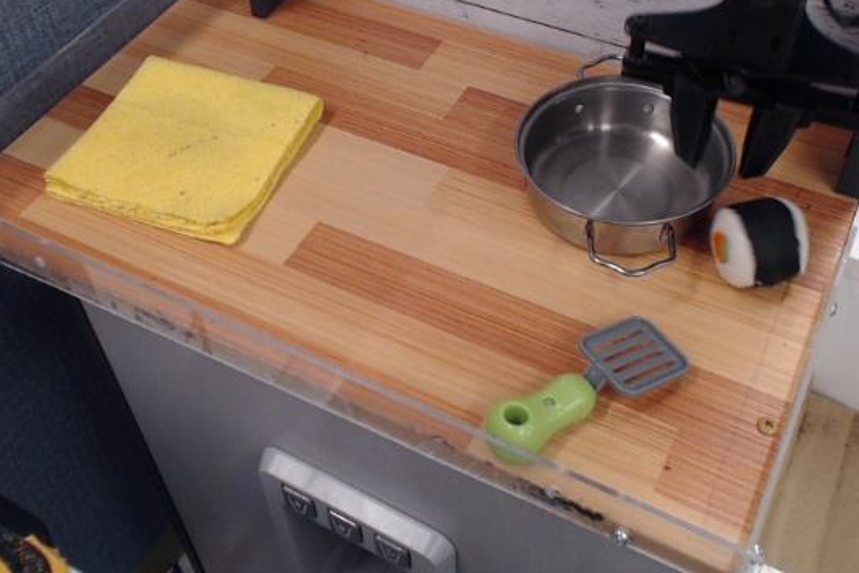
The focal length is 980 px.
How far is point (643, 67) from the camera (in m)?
0.422
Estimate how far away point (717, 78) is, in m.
0.413
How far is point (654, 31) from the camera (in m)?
0.406
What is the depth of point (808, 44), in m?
0.397
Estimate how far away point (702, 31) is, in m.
0.405
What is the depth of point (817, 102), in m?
0.402
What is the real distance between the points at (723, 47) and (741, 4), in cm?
2.4
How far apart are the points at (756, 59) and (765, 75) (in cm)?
0.8
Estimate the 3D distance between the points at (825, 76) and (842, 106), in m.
0.021
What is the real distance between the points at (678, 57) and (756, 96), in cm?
3.6
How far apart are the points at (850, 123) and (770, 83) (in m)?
0.035
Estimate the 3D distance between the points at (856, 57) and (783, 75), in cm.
3.1
